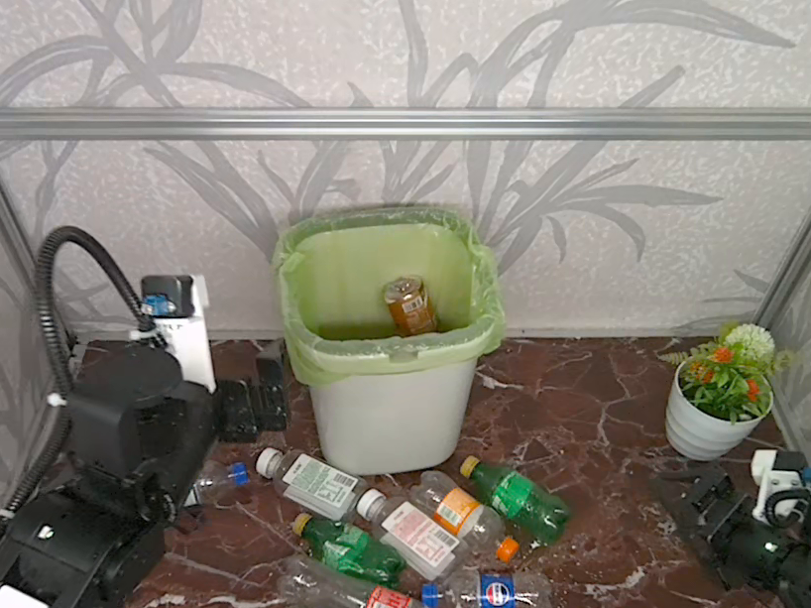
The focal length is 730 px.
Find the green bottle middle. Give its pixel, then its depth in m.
(348, 550), 0.939 m
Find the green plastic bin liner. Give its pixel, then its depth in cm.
(333, 276), 102.4 cm
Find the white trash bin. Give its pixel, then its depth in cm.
(389, 423), 101.1 cm
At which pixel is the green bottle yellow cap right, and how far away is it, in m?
(534, 514), 0.962 m
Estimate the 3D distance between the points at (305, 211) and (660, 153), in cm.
52.0
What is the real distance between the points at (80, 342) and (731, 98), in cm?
106.8
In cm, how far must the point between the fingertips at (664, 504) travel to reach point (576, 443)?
29.1
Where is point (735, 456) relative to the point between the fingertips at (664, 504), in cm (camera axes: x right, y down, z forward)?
20.6, -3.4, 26.0
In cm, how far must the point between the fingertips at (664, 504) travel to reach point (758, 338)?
35.0
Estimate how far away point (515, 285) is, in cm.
121.4
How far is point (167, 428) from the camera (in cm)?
47.3
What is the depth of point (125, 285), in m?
0.51
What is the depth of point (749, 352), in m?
1.02
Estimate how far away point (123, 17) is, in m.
0.88
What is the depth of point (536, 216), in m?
1.11
